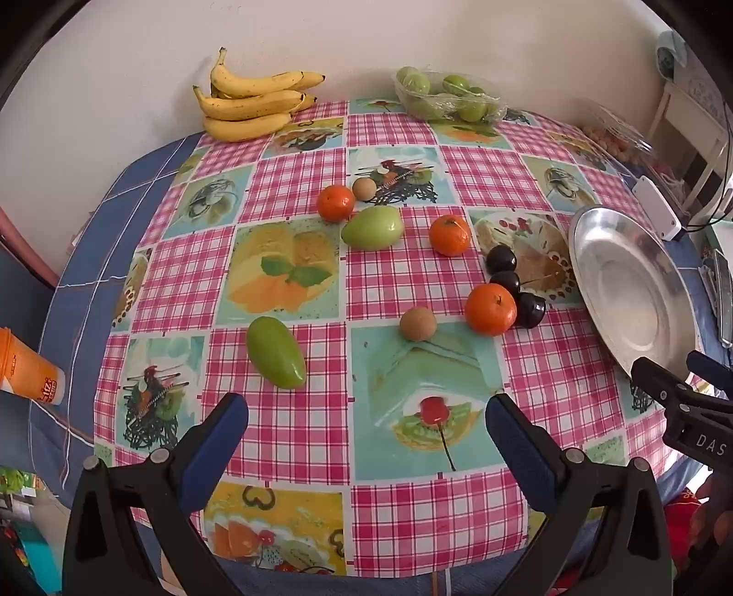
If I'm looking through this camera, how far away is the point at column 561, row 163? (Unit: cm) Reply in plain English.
The depth of the point at column 561, row 163 is 31.1 cm.

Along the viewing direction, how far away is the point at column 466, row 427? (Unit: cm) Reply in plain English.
Relative to the camera, the point at column 466, row 427 sits at a depth of 18.0 cm.

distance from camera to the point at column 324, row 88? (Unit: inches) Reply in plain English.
In camera coordinates, the point at column 324, row 88 has a depth of 15.4 in.

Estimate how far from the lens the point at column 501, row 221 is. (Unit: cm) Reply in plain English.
The point at column 501, row 221 sits 26.1 cm from the camera.

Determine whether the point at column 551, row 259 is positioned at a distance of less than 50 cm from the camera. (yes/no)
Yes

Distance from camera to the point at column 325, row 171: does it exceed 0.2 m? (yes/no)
Yes

